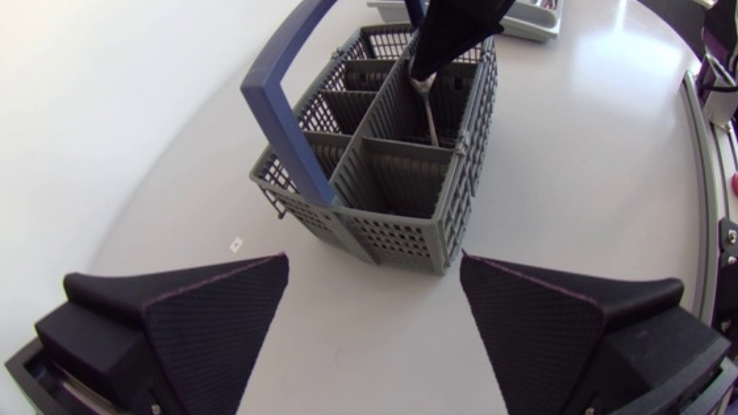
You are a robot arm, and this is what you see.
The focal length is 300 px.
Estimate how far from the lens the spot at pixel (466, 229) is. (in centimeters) About 27.1 centimeters.
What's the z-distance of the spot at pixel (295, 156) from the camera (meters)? Estimated at 0.153 meters.
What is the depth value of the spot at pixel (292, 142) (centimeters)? Its depth is about 14.6 centimeters.
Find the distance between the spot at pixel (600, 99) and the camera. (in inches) I'd say 11.4 inches.
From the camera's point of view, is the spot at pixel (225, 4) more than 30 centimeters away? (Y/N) Y.
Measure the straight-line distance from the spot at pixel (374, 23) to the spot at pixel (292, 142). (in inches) It's about 20.6 inches.
